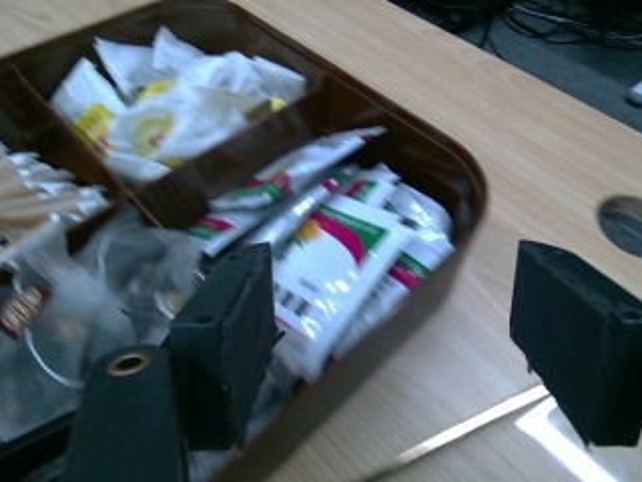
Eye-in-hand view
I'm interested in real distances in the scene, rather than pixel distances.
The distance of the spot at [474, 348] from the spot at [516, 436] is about 0.043 meters.
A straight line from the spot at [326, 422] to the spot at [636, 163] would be 0.268 meters long.
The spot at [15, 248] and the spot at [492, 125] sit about 0.291 meters from each other.
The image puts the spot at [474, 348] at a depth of 0.212 meters.
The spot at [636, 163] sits 0.282 meters from the camera.
